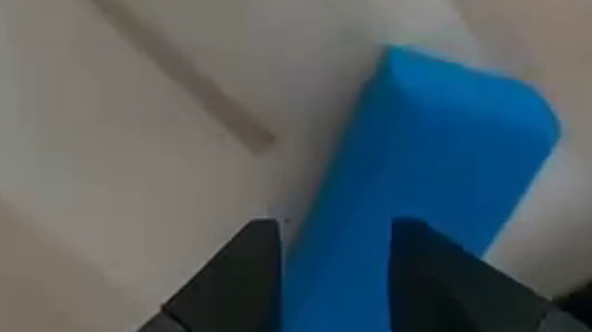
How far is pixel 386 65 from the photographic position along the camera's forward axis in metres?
0.113

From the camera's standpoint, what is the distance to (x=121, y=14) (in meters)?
0.111

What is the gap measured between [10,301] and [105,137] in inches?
1.89

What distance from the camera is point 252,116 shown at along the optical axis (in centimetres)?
12.4

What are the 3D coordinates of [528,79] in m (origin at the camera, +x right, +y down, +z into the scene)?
(0.039, -0.015, 0.122)

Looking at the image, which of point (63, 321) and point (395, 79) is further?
point (63, 321)

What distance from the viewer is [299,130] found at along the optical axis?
126 mm

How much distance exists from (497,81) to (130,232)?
7.2cm

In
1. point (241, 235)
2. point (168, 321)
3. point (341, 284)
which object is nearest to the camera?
point (168, 321)

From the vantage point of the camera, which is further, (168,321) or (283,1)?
(283,1)

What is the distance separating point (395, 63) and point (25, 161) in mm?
67

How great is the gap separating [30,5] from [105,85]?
1.8 cm

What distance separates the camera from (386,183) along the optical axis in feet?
0.386

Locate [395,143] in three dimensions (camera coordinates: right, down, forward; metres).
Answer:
(0.015, -0.004, 0.113)

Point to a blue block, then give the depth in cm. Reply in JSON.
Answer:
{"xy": [423, 154], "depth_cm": 11.5}

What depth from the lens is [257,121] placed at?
124 mm

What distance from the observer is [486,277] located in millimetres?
86

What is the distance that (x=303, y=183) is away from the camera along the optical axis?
0.133 m
